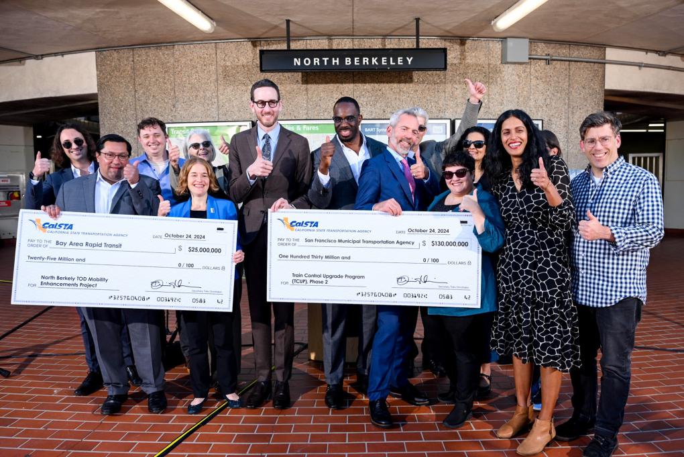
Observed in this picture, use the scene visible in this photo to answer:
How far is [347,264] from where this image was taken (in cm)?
332

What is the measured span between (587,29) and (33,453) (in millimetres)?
9029

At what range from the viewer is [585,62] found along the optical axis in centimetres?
888

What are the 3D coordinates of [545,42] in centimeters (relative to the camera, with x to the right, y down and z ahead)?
(360, -328, 875)

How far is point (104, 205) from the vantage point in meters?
3.62

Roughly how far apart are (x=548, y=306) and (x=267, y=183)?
6.57ft

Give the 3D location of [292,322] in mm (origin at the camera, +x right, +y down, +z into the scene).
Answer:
(-367, 700, 3688)

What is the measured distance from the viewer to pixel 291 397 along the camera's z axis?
381 cm

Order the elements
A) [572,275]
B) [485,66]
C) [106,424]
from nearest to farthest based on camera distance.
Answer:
1. [572,275]
2. [106,424]
3. [485,66]

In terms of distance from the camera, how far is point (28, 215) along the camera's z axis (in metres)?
3.38

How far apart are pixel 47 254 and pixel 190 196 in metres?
1.05

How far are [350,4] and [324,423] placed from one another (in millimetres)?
5621

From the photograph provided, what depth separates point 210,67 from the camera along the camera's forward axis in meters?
8.59

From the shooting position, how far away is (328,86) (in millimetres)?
8531

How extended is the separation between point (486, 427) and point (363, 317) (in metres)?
1.08

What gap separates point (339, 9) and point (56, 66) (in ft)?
19.7

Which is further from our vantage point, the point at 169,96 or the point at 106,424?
the point at 169,96

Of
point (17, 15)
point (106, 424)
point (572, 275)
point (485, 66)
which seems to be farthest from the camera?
point (485, 66)

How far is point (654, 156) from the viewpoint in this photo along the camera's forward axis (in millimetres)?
16625

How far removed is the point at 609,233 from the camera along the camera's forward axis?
2.58 metres

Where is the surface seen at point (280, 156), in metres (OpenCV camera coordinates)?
(-0.44, -0.52, 3.58)

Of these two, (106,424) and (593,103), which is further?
(593,103)

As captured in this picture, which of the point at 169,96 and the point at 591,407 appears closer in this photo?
the point at 591,407
